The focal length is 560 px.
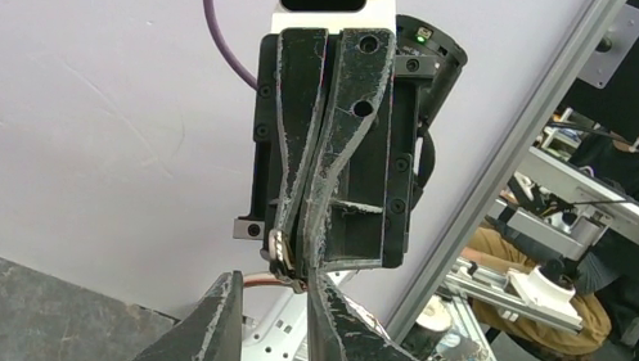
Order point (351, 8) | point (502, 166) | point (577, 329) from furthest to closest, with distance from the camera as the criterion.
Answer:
1. point (577, 329)
2. point (502, 166)
3. point (351, 8)

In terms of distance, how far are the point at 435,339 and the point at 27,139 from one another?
678 millimetres

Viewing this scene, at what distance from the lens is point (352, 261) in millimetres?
219

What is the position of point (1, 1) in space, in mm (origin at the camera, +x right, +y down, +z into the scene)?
(-388, -219, 663)

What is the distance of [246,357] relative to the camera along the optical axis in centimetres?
52.1

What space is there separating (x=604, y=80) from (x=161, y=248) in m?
0.700

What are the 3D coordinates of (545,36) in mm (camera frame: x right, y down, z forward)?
(281, -179, 726)

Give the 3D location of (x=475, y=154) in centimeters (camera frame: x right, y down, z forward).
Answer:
(20.9, -3.4, 77.5)

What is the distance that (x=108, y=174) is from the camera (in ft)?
2.461

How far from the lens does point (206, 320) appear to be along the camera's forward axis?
0.348ft

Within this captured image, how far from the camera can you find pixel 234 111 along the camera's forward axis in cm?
73.0

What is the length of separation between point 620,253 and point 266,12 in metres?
1.160

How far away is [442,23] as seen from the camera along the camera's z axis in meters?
0.711

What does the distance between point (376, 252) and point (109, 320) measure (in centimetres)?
59.2

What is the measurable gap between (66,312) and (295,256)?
0.638 meters

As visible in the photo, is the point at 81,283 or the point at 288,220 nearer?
the point at 288,220

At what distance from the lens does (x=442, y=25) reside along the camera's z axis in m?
0.711

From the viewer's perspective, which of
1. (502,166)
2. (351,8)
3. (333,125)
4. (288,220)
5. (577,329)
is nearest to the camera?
(288,220)

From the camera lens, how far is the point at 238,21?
68.8 cm

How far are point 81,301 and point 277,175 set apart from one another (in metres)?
0.593

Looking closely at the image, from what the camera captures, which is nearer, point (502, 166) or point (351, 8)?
point (351, 8)

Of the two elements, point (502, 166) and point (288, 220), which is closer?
point (288, 220)

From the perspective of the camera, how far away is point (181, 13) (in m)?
0.683
